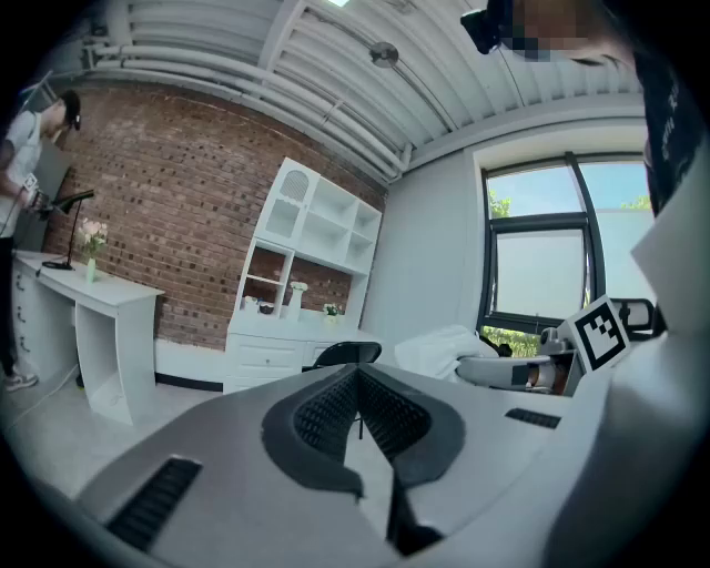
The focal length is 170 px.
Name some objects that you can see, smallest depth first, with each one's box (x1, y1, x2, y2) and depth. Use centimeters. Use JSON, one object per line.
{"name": "white cloth", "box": [394, 325, 498, 383], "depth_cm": 17.7}
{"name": "white cabinet", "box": [227, 335, 304, 379], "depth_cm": 70.0}
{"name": "white desk", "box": [223, 312, 379, 394], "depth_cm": 71.4}
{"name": "white cabinet", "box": [303, 342, 333, 367], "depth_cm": 87.9}
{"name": "black chair", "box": [303, 342, 382, 440], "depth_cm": 88.3}
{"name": "small potted plant", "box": [244, 296, 258, 315], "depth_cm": 99.6}
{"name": "white cabinet", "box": [256, 159, 320, 248], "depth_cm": 107.7}
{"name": "white cabinet", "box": [234, 239, 294, 318], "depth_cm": 108.7}
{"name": "white vase", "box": [287, 290, 303, 322], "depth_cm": 119.1}
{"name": "small potted plant", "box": [287, 282, 308, 322], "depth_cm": 119.3}
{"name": "small potted plant", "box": [323, 304, 343, 325], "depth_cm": 142.2}

